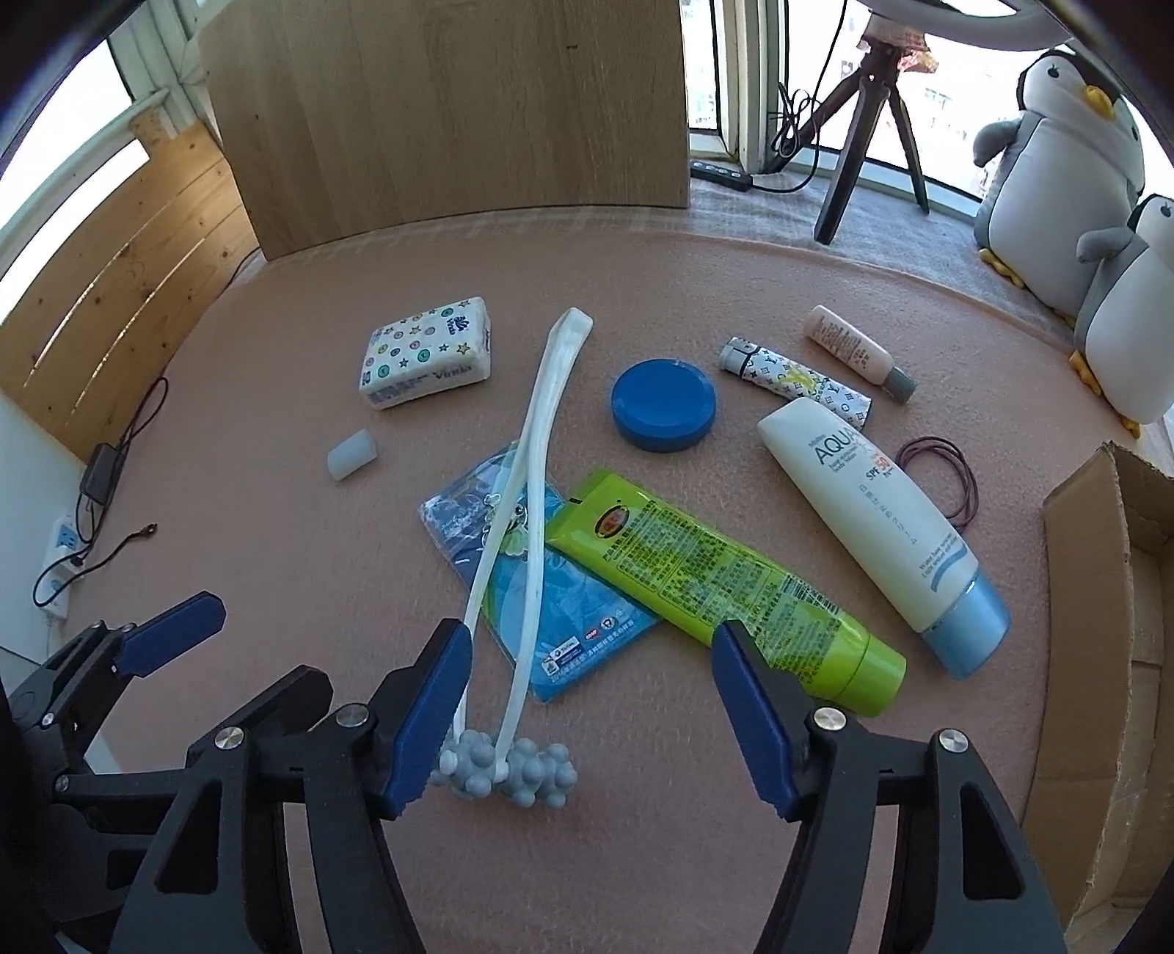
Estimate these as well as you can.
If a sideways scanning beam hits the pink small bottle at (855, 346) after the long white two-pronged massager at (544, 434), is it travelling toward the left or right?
right

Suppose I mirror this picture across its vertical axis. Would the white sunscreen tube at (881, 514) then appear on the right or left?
left

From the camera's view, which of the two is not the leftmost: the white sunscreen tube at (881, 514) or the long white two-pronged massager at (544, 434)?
the white sunscreen tube

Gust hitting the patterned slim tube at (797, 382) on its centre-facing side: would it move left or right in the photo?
right

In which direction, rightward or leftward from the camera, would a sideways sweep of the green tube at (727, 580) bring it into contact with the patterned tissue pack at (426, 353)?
leftward

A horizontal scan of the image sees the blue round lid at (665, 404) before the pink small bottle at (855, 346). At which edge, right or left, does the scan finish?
right

